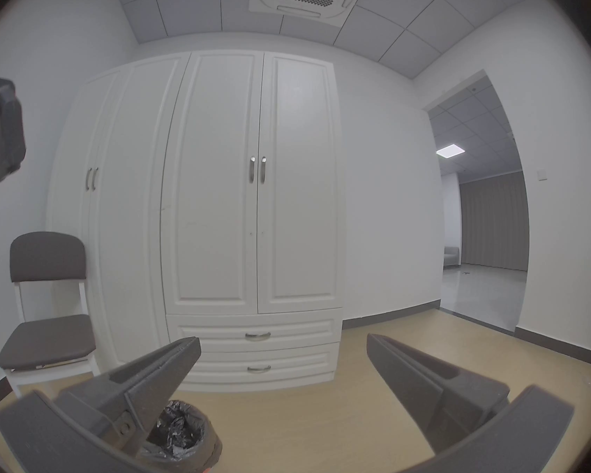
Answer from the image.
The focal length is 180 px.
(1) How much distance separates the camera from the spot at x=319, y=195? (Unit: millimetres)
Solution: Approximately 777 millimetres.
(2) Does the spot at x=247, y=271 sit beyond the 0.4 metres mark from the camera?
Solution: yep
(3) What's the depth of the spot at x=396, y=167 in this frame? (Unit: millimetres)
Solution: About 1579 millimetres from the camera.
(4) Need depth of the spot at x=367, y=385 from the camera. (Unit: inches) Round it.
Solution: That's 29 inches.
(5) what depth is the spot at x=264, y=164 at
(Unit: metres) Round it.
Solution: It's 0.71 metres away.
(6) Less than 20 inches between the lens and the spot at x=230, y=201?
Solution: nope
